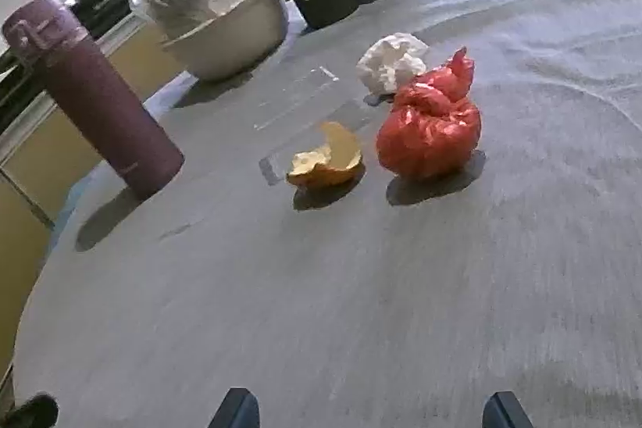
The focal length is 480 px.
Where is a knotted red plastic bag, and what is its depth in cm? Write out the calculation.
Location: (429, 131)
Edges: (383, 123), (480, 110)
Apparent size = √((480 - 383)² + (123 - 110)²) = 98 px
Real size ≈ 5.4 cm
Distance = focal length × real size / apparent size = 480 × 5.4 / 98 = 26.4 cm
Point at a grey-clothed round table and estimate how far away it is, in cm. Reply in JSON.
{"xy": [593, 229], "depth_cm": 20.2}
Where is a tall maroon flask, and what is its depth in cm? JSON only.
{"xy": [94, 96], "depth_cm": 35.3}
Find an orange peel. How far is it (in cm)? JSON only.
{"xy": [328, 168], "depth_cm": 28.8}
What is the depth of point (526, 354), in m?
0.181
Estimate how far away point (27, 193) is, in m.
0.566
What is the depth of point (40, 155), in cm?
57.7
